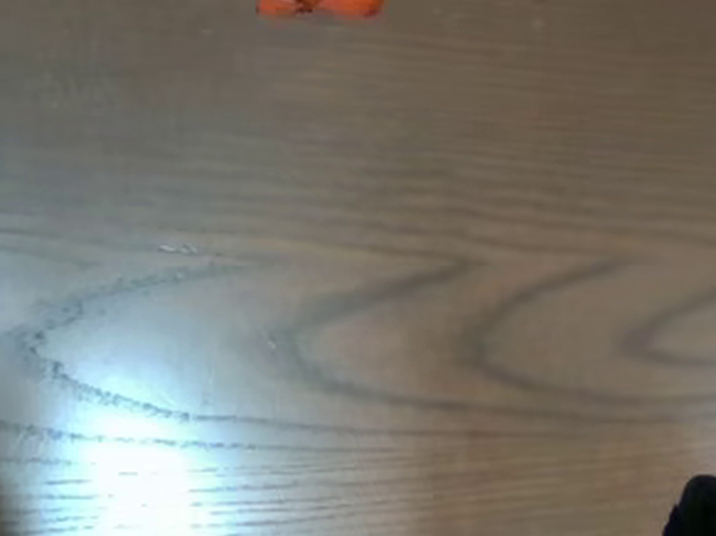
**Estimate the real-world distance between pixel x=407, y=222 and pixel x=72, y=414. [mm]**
The distance is about 175 mm.

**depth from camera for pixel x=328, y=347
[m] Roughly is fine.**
The depth is 0.38 m.

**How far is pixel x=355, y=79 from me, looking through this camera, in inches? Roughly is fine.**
It's 14 in away.

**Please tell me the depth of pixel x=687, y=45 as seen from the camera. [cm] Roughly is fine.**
Somewhere near 40 cm.

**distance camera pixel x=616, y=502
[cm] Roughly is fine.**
That's 46 cm.

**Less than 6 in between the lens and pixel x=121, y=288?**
no

